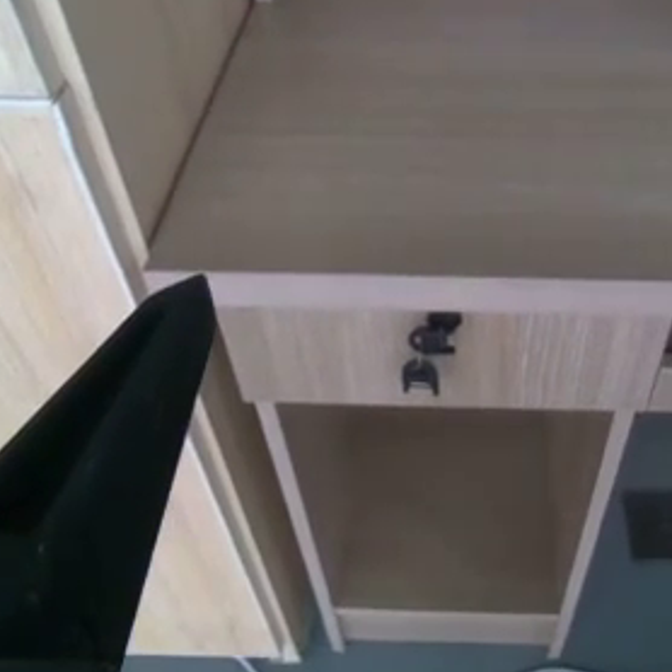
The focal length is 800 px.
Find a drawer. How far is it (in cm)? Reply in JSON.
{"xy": [313, 356], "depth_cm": 53.0}
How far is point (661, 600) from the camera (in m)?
1.029
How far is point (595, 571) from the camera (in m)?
1.051
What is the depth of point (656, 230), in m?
0.487
